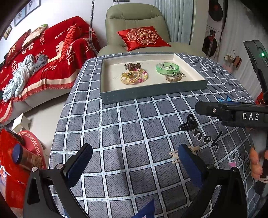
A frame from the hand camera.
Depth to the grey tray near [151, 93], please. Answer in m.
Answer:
0.227m.
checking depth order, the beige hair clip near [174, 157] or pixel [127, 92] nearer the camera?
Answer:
The beige hair clip near [174, 157].
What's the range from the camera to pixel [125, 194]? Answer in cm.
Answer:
11.6cm.
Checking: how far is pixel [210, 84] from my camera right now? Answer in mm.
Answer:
276mm.
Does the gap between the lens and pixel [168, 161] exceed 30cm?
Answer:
No.
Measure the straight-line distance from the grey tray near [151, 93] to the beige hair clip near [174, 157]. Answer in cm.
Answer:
14.2cm.
